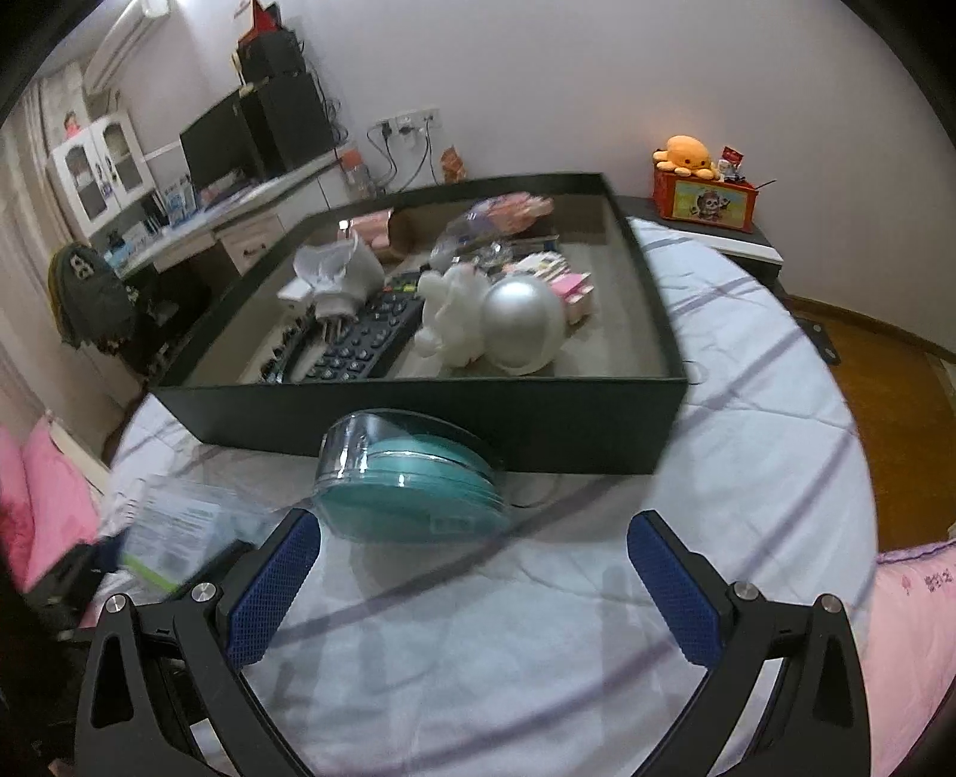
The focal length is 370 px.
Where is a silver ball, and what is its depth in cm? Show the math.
Location: (523, 317)
Endpoints: (480, 324), (565, 324)
Apparent span = 565 − 480 = 85 px
Physical span ≈ 3.9 cm
Depth = focal length × physical span ÷ apparent span = 370 × 3.9 ÷ 85 = 17.0 cm
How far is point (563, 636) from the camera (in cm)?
10.7
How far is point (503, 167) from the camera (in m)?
1.12
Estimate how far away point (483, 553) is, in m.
0.13
